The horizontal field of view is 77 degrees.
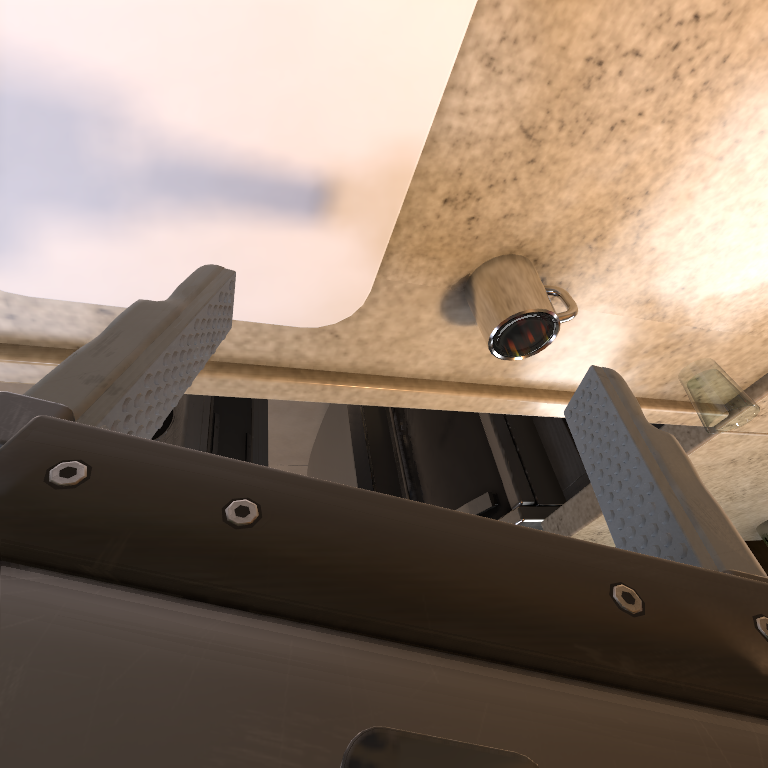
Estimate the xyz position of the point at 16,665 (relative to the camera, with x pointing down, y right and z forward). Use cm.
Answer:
(2.3, -3.1, 4.0)

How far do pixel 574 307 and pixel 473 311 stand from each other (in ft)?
0.22

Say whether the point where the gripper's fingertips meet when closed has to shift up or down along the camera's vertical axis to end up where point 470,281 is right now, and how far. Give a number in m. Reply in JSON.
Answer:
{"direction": "up", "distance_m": 0.059}

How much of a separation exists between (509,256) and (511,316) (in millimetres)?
52

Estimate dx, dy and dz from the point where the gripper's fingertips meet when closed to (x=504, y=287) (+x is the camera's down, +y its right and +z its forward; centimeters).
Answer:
(-5.0, 6.9, 15.9)

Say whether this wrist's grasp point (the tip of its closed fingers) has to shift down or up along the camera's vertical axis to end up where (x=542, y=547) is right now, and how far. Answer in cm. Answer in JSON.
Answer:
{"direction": "down", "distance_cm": 3.4}

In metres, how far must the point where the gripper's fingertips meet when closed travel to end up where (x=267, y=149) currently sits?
0.15

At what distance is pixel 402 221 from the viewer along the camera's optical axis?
0.967 feet

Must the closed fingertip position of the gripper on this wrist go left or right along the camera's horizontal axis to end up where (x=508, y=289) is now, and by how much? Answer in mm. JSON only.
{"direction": "right", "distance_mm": 71}

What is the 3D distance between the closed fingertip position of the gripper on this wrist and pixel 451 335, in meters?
0.24

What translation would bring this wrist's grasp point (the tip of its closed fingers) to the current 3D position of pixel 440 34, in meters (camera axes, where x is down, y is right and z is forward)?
(-0.142, 0.017, 0.061)

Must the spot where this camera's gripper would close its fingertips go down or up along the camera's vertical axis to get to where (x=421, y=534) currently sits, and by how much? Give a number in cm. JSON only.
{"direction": "down", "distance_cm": 3.2}

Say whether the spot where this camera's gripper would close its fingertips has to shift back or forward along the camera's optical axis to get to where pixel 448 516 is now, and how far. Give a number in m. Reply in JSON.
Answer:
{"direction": "back", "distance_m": 0.085}

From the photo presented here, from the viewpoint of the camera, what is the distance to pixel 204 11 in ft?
0.64

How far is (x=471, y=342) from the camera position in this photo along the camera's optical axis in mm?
392

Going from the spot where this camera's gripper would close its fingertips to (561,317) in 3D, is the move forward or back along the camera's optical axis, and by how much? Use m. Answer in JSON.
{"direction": "forward", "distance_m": 0.166}

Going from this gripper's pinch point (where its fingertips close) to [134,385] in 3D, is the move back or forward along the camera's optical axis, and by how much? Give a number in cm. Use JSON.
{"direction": "back", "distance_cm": 6.0}

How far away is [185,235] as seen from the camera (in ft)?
0.88

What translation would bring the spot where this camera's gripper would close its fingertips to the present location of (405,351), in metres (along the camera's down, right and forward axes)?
(-0.014, 0.009, 0.236)

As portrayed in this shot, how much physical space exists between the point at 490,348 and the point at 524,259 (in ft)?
0.22
